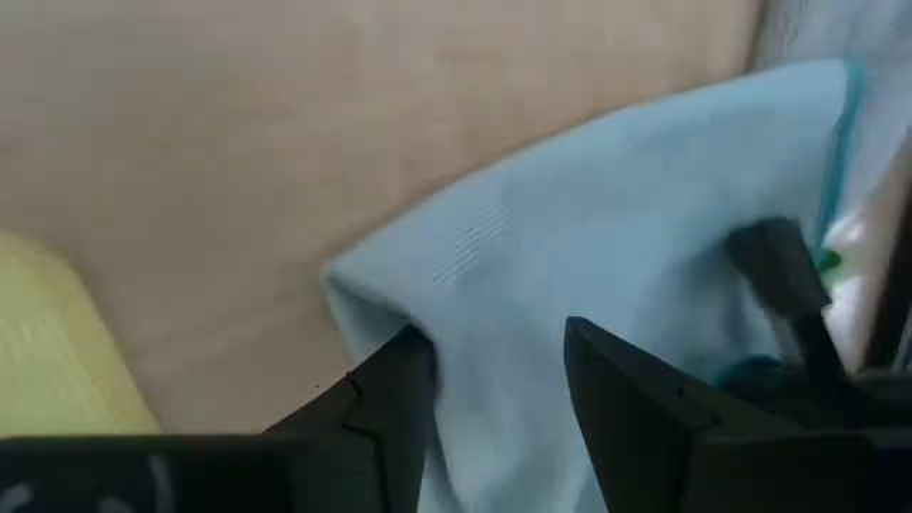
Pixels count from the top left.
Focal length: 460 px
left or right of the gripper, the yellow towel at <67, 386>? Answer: left
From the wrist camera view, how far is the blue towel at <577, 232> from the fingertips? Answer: 0.05 meters
